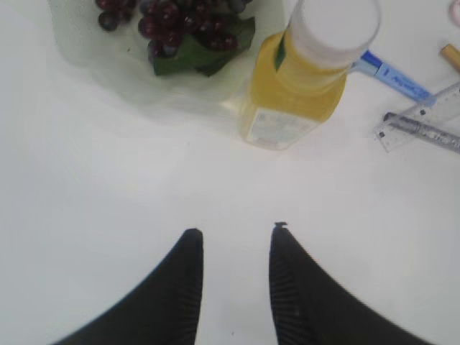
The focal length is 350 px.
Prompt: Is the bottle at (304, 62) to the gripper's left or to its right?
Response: Right.

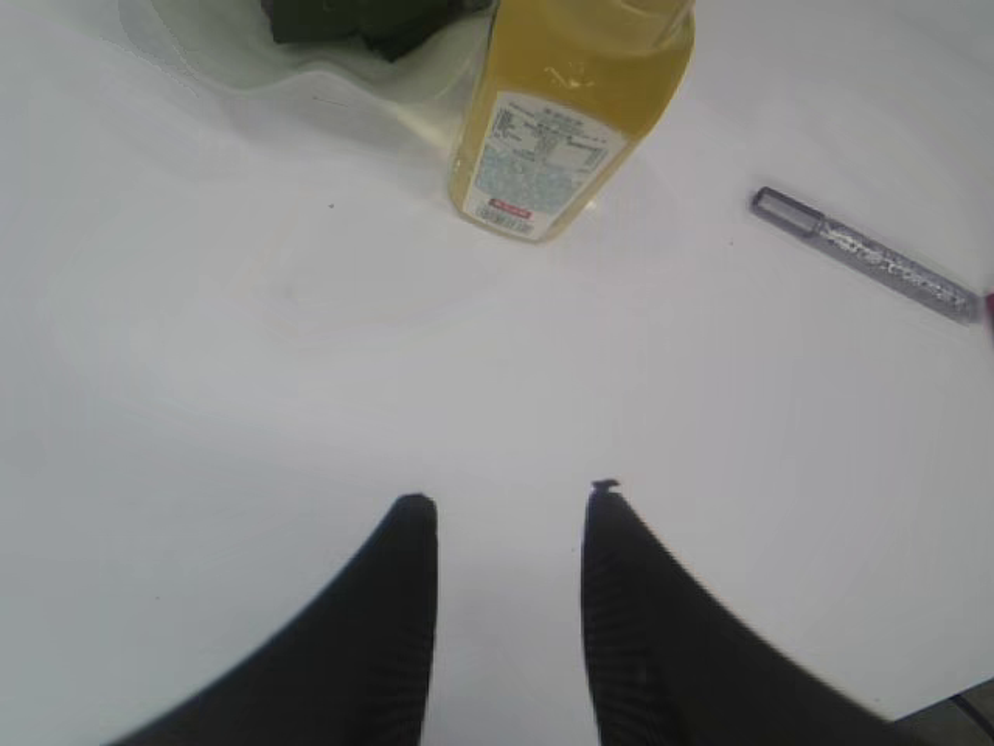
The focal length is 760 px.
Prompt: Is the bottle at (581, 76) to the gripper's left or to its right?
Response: Right.

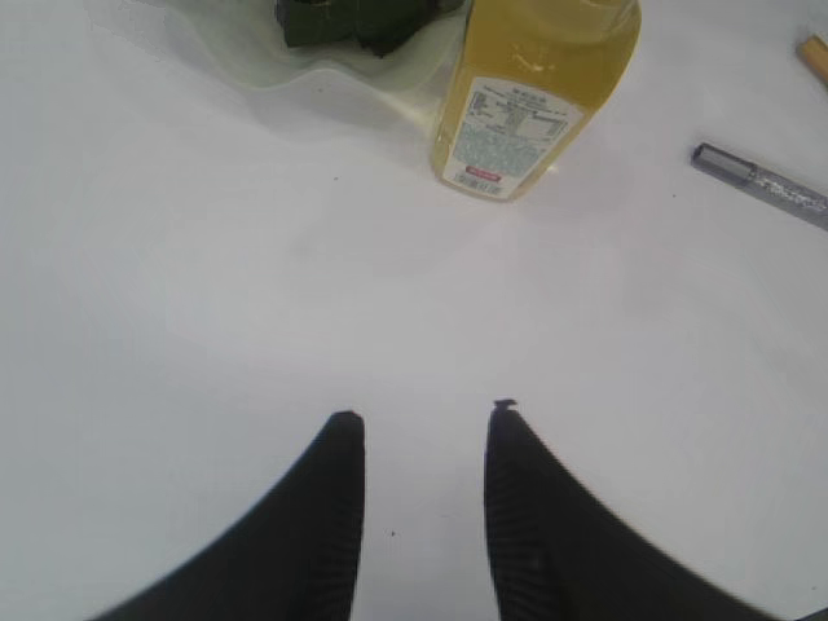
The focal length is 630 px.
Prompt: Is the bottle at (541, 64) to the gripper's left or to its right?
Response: Right.

